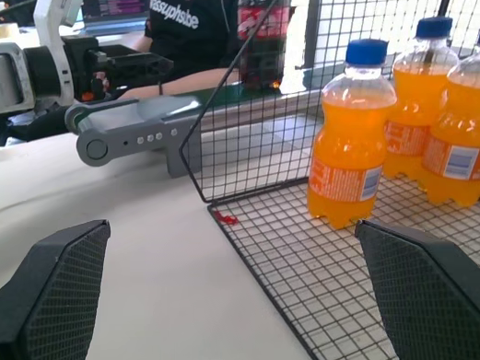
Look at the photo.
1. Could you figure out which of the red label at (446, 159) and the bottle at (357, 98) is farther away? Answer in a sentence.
In this photo, of the red label at (446, 159) and the bottle at (357, 98), the more distant one is the red label.
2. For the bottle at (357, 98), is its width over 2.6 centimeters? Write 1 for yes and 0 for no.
1
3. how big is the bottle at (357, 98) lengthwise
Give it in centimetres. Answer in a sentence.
In the real world, the longest dimension of the bottle at (357, 98) is about 16 centimeters.
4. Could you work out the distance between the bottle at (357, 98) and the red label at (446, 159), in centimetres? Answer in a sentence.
A string stretched from the bottle at (357, 98) to the red label at (446, 159) would measure 12 centimeters.
